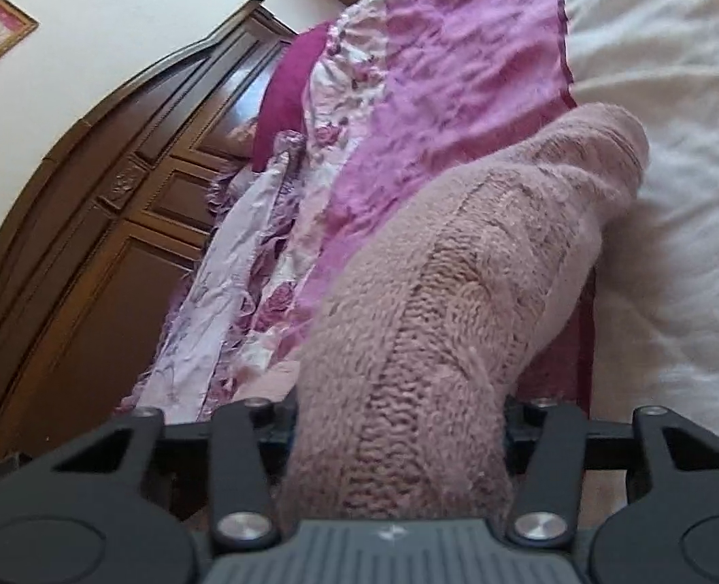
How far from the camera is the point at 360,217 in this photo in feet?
2.036

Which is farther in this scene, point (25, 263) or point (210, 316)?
point (25, 263)

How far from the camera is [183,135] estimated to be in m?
1.487

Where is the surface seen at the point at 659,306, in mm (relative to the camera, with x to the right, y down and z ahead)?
(124, 8, 184)

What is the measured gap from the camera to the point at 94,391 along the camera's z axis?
1.053m

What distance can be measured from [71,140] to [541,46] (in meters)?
1.362

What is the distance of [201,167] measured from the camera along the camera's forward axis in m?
1.402

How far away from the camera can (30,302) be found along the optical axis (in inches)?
43.70

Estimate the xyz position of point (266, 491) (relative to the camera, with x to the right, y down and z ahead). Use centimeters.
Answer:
(-1.4, 2.9, 6.8)

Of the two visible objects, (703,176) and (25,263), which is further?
(25,263)

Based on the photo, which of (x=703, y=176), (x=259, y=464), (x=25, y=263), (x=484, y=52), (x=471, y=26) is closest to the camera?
(x=259, y=464)

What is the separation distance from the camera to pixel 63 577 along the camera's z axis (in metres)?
0.044

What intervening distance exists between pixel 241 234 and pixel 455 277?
86.5 cm

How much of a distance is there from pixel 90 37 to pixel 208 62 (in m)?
0.463

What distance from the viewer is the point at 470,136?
0.430 meters

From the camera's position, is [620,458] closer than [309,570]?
No

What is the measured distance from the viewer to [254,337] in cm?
69.7

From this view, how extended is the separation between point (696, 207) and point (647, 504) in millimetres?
185

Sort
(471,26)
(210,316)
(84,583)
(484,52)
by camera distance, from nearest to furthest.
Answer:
(84,583)
(484,52)
(471,26)
(210,316)

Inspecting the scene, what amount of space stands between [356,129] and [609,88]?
2.015 feet

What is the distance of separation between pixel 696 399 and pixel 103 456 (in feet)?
0.586

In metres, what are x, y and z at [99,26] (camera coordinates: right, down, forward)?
(-0.958, -0.931, 1.465)

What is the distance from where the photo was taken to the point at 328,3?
7.144 ft
